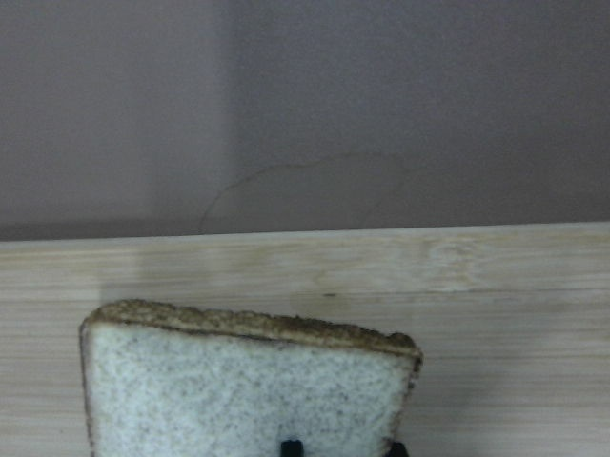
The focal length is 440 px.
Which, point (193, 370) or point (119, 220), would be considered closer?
point (193, 370)

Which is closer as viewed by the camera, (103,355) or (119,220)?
(103,355)

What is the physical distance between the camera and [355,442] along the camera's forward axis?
142 mm

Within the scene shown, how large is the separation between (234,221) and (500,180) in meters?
0.096

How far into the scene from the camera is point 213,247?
5.91 inches

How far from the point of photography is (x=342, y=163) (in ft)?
0.513

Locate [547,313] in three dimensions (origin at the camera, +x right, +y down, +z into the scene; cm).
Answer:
(7.7, 2.8, 14.0)

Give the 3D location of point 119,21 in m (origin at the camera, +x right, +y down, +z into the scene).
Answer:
(-0.066, -0.073, 0.156)

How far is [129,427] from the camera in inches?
5.90

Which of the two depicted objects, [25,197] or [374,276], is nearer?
[374,276]

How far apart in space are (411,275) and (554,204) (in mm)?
56

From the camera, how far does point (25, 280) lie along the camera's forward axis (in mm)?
161

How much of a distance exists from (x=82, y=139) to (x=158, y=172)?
32mm

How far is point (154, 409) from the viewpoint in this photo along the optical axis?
0.484ft

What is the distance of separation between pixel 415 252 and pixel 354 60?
6.8 centimetres

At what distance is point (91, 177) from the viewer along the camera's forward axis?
16.8 centimetres

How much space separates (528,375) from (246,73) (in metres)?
0.140

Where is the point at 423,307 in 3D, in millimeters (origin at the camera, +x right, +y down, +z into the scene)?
(39, 27, 145)

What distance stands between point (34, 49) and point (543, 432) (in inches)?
8.86

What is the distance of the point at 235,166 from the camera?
0.161 metres

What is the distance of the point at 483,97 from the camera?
14.7cm
